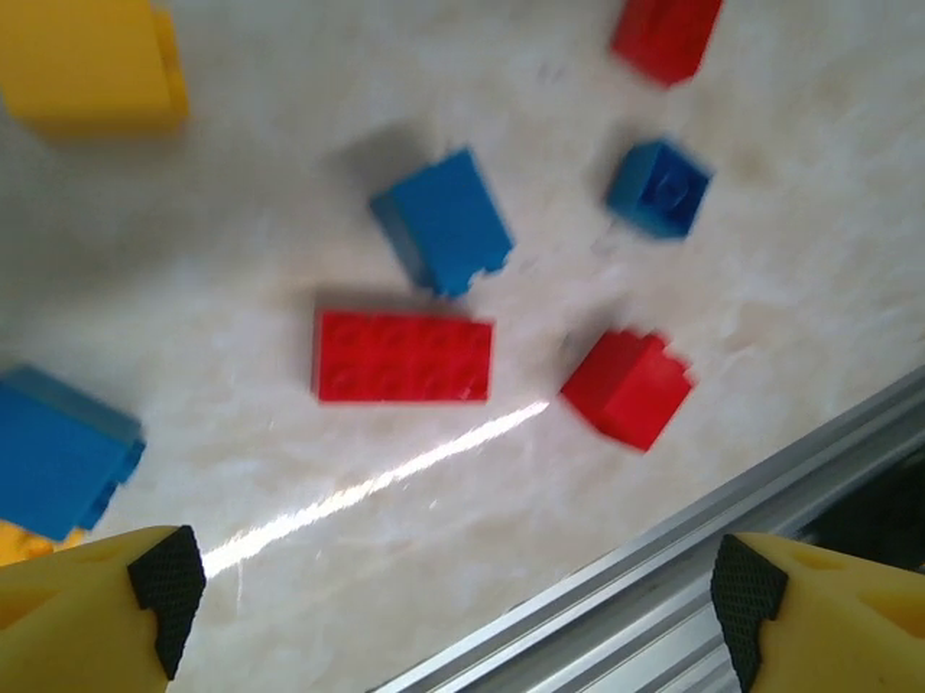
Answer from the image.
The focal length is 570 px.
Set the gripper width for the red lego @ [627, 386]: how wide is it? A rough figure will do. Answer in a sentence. The red lego @ [627, 386] is roughly 0.04 metres across.
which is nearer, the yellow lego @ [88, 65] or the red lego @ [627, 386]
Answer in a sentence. Looking at the yellow lego @ [88, 65] and the red lego @ [627, 386], what sits nearer the lens is the yellow lego.
